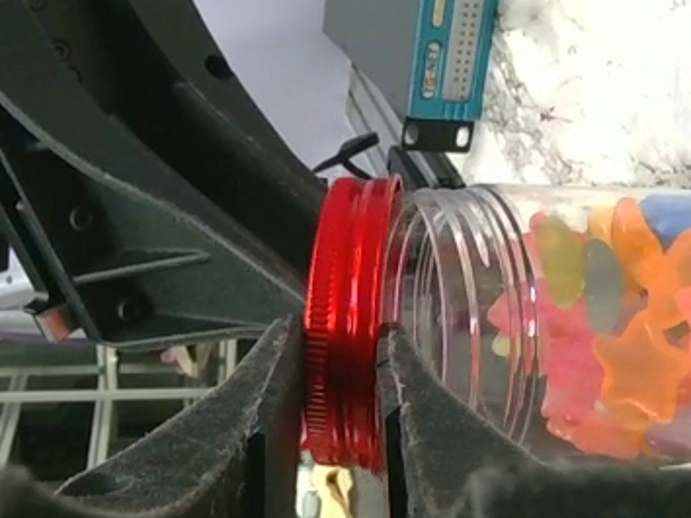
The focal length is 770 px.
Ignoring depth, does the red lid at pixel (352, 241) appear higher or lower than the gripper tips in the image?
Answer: higher
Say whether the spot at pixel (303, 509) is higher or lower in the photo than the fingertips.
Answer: lower
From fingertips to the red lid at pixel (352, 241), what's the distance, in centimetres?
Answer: ~1.9 cm
